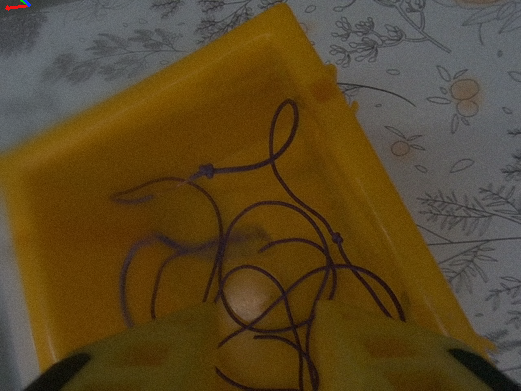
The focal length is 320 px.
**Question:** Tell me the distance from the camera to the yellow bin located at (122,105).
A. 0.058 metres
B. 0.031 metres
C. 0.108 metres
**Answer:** C.

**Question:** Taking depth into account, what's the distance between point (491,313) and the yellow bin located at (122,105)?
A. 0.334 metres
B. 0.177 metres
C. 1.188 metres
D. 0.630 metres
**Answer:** B.

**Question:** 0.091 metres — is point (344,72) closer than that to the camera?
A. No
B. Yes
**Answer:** A.

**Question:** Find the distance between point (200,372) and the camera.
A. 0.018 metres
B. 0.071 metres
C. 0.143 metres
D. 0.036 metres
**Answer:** B.

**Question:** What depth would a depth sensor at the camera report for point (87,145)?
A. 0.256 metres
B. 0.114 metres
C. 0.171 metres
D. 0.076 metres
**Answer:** B.

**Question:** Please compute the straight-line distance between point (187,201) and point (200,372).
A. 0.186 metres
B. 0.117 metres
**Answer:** B.

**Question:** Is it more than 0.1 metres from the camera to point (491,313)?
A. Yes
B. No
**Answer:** A.

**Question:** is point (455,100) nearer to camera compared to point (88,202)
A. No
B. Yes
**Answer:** A.

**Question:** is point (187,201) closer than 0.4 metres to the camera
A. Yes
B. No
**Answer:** A.

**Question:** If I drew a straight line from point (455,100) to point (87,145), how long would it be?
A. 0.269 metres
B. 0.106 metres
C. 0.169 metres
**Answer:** C.

